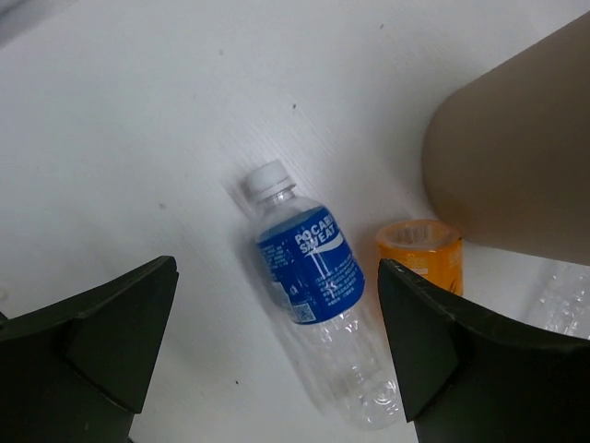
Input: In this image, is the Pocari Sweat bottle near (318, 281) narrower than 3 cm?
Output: no
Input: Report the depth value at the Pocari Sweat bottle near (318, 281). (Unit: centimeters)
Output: 24.4 cm
